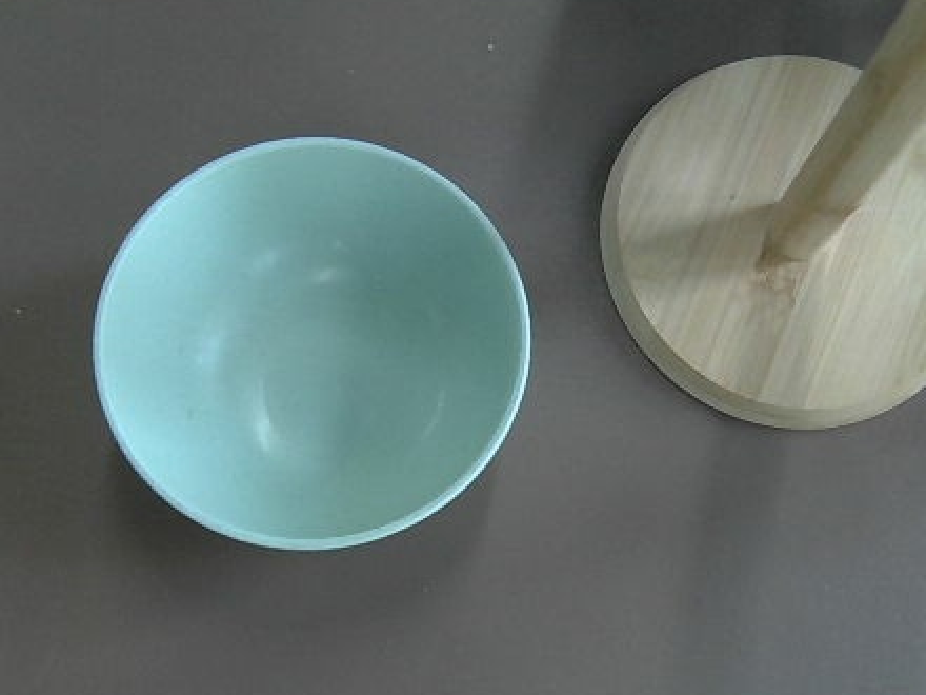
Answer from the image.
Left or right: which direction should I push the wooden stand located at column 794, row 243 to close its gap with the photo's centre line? Left.
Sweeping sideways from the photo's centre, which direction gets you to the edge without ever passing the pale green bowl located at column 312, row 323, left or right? Right.
